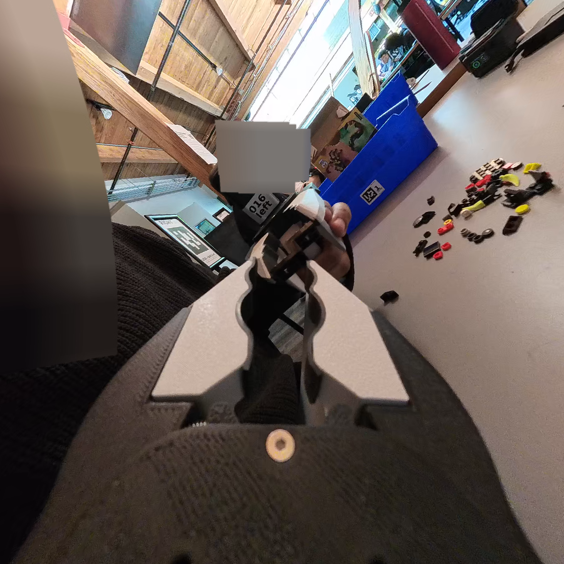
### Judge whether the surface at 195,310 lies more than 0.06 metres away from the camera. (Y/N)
Y

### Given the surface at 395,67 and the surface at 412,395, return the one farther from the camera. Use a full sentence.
Between the surface at 395,67 and the surface at 412,395, the object deeper in the scene is the surface at 395,67.

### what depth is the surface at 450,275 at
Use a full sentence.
The range from the camera to the surface at 450,275 is 0.215 metres.

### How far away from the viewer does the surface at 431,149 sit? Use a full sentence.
The camera sees the surface at 431,149 at a depth of 0.436 metres.

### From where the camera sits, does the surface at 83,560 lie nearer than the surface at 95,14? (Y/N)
Y

